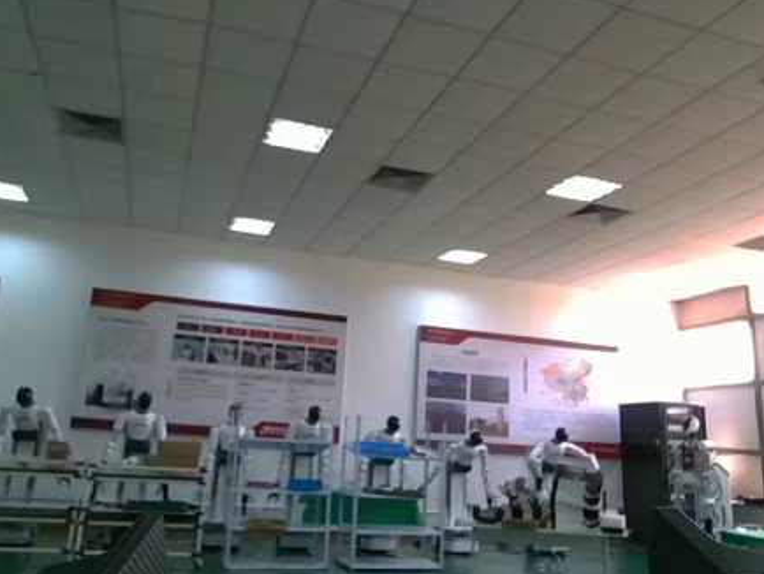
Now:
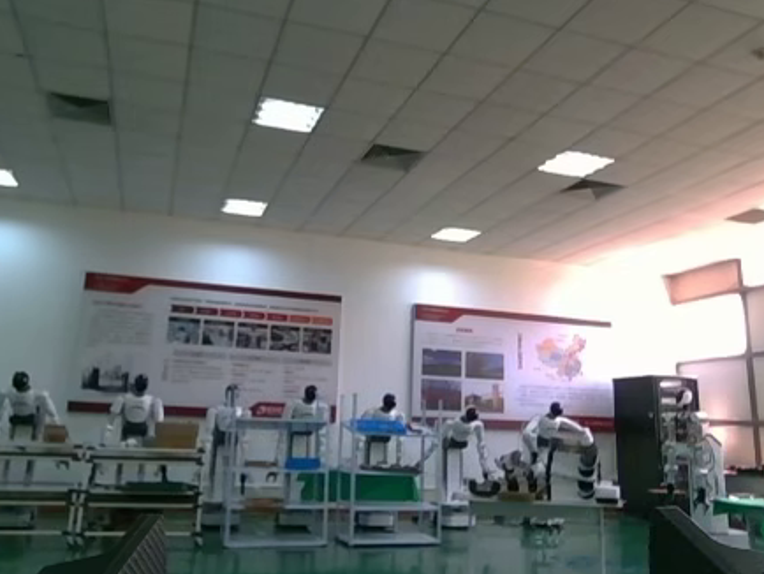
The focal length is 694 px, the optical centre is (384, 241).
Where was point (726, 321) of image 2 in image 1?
[733, 348]
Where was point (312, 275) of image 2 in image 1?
[318, 295]
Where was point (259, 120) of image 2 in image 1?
[268, 140]
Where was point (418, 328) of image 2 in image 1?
[423, 350]
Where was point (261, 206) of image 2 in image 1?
[268, 225]
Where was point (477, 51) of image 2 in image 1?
[487, 76]
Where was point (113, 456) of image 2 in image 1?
[115, 474]
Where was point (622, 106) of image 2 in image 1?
[630, 132]
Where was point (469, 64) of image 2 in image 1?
[478, 88]
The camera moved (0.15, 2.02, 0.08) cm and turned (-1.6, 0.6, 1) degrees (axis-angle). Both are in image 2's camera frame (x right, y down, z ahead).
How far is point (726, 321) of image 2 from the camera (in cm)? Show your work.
Match in image 1: (733, 348)
Lens distortion: small
With the camera's turn undone = (733, 348) rotated by (1.6, -0.6, -1) degrees = (724, 322)
Shift in x = 724 - 726 = -2 px, too small to triangulate
Depth by eye ≈ 948.4 cm
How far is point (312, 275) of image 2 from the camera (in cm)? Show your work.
Match in image 1: (318, 295)
Lens distortion: small
With the camera's turn undone = (318, 295) rotated by (1.6, -0.6, -1) degrees = (312, 277)
Shift in y = 277 - 275 = 2 px, too small to triangulate
Depth by eye ≈ 910.1 cm
